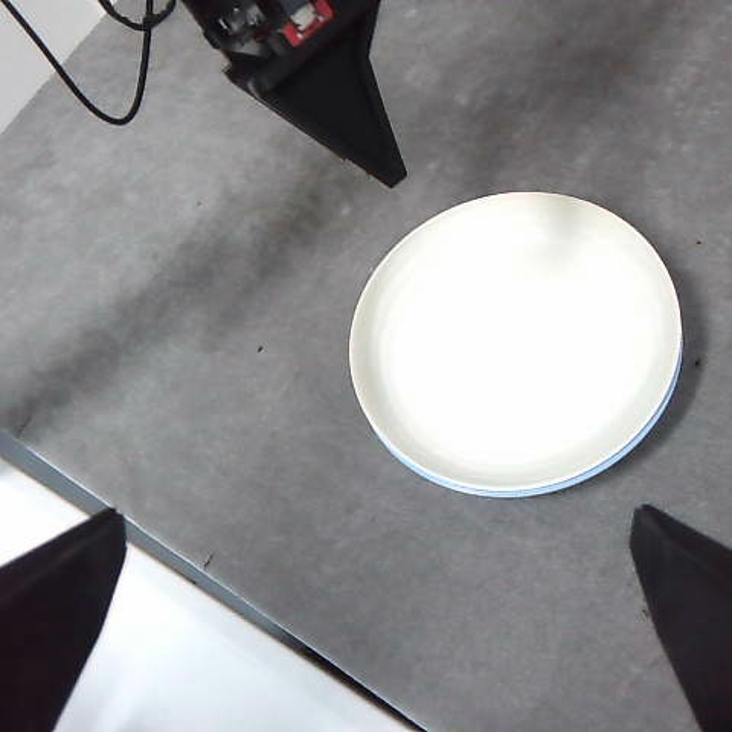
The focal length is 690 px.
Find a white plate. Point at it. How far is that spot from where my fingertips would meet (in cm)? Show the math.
Where the fingertips would meet: pixel (383, 529), depth ≈ 12.3 cm
White plate: pixel (516, 334), depth ≈ 44.8 cm
Forward = object depth − fingertip depth = 44.8 − 12.3 = 32.5 cm
Right of the fingertips ≈ 8.9 cm
Down from the fingertips ≈ -4.9 cm
Total distance = √(forward² + right² + down²) = √(32.5² + 8.9² + (-4.9)²) = 34.1 cm
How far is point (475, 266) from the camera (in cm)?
47.5
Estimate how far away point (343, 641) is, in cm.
40.2
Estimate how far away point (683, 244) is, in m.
0.447
